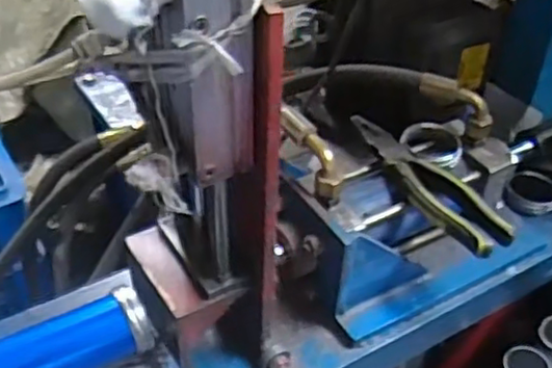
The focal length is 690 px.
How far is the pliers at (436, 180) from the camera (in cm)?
63.0
